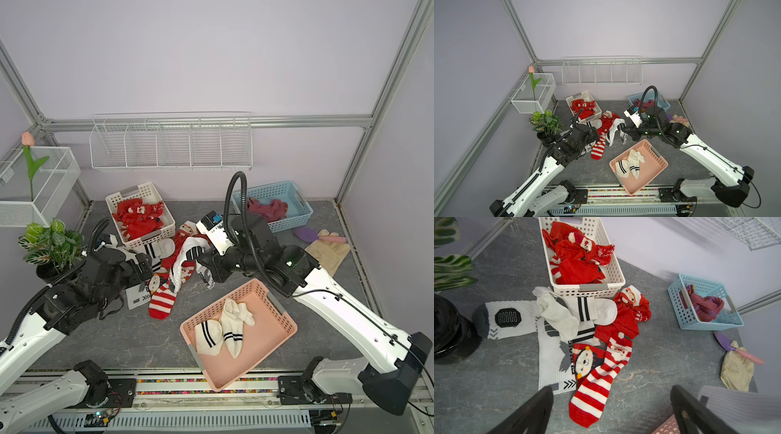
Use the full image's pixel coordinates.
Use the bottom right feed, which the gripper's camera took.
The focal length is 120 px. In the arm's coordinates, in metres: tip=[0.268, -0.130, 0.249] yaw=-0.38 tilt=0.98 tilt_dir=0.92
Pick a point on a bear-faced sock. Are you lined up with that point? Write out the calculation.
Bear-faced sock: pixel (586, 361)
Spot straight below the gripper: (574, 389)
Gap right in the picture ≈ 0.021 m
Gap up in the picture ≈ 0.058 m
Picture right, in the arm's axes = (cos(yaw), sin(yaw)) = (cos(-0.38), sin(-0.38)) = (0.929, -0.371)
Picture up, in the arm's axes = (-sin(yaw), cos(yaw)) = (0.371, 0.929)
Move = gap right × picture right + gap up × picture up = 0.021 × (0.929, -0.371) + 0.058 × (0.371, 0.929) = (0.041, 0.046) m
Target = tip + move = (0.268, -0.130) + (0.041, 0.046) = (0.309, -0.084) m
Length of the move = √(0.041² + 0.046²) = 0.062 m
Lined up (within 0.02 m)? 0.062 ≥ 0.02, so no
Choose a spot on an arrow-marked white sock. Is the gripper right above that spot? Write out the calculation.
Arrow-marked white sock: pixel (552, 363)
Spot straight below the gripper: (574, 389)
Gap right in the picture ≈ -0.056 m
Gap up in the picture ≈ 0.053 m
Picture right, in the arm's axes = (cos(yaw), sin(yaw)) = (cos(-0.38), sin(-0.38)) = (0.929, -0.371)
Picture up, in the arm's axes = (-sin(yaw), cos(yaw)) = (0.371, 0.929)
Move = gap right × picture right + gap up × picture up = -0.056 × (0.929, -0.371) + 0.053 × (0.371, 0.929) = (-0.032, 0.070) m
Target = tip + move = (0.268, -0.130) + (-0.032, 0.070) = (0.236, -0.060) m
Length of the move = √((-0.032)² + 0.070²) = 0.077 m
Lined up (within 0.02 m)? 0.077 ≥ 0.02, so no
